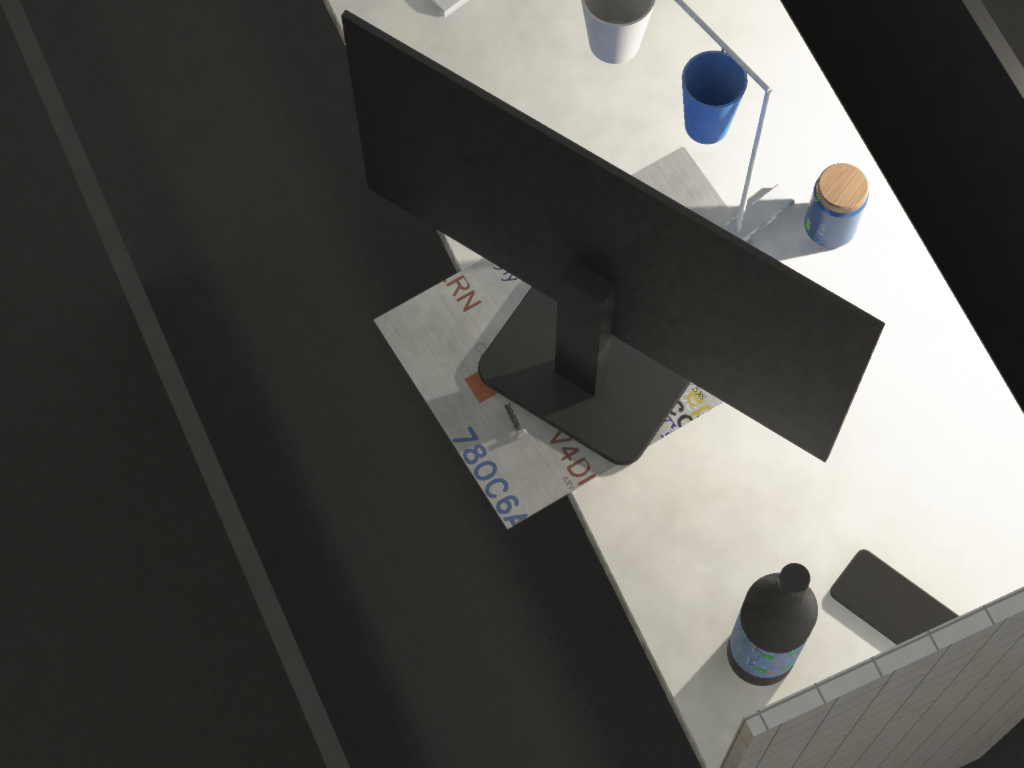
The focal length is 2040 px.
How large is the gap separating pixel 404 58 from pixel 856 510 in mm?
761

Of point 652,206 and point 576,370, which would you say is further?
point 576,370

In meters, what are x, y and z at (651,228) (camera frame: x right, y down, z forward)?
(0.133, -0.148, 1.946)

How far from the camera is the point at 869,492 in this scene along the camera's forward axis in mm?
2320

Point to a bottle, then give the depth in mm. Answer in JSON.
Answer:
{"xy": [773, 626], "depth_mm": 2048}

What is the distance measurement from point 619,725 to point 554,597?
0.736 feet

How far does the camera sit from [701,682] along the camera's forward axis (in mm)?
2241

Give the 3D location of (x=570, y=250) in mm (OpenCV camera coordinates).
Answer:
(60, -138, 2106)

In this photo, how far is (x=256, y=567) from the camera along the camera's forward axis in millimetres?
2023

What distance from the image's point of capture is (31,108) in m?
3.510

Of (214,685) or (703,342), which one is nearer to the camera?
(703,342)

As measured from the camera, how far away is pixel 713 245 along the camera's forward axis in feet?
6.222

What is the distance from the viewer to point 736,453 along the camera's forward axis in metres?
2.337

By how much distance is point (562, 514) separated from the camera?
3240mm

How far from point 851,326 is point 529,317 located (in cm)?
59.7

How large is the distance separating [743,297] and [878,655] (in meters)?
0.361

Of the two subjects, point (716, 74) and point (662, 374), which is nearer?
point (716, 74)

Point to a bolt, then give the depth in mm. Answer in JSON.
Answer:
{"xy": [515, 422], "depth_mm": 2342}

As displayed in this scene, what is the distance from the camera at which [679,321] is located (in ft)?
6.867
